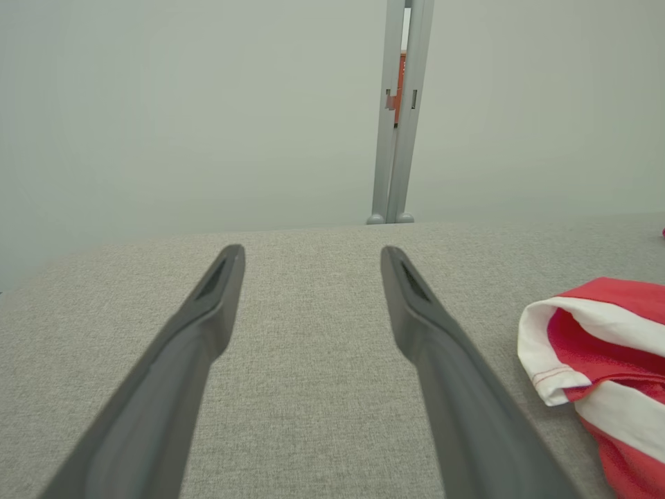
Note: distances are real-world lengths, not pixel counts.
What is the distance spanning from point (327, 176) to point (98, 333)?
0.531 m

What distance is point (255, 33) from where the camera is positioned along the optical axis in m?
0.557

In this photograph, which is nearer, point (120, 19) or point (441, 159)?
point (120, 19)

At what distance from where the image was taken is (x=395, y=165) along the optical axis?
721 millimetres

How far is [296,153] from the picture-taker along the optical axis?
0.676m

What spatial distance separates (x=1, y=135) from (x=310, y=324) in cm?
73.7

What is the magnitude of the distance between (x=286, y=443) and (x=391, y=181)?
0.619 m

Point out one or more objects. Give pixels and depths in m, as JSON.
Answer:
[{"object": "garment", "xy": [655, 361], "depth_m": 0.204}]

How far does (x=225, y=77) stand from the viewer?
1.921ft

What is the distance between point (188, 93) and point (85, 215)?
13.92 inches

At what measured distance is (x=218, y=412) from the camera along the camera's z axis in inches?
8.38

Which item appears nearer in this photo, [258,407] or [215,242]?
[258,407]

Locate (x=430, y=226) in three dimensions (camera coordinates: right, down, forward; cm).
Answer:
(12.7, -3.1, 45.3)

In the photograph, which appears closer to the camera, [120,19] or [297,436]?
[297,436]

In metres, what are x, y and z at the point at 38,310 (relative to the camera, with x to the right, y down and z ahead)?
(-0.282, 0.059, 0.296)

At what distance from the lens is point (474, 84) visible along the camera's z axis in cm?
65.4

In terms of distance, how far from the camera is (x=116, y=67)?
54.7 centimetres

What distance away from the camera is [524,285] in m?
0.333
